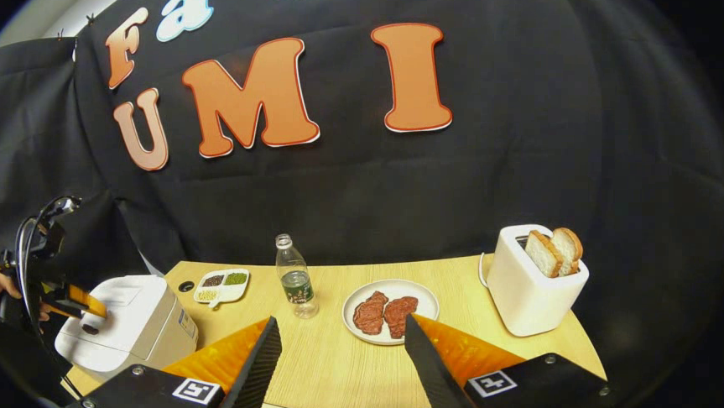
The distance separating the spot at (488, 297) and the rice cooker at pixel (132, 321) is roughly 713 mm.
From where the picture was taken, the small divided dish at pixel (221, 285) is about 660 mm away.
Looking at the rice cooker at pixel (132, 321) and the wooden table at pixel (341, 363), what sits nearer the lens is the rice cooker.
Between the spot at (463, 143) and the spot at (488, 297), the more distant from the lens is the spot at (463, 143).
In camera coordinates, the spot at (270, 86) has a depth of 575 mm.
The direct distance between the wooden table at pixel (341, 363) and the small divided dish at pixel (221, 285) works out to 447 mm.
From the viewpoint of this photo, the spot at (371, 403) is 319 mm away.
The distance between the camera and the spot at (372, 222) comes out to 723 mm.
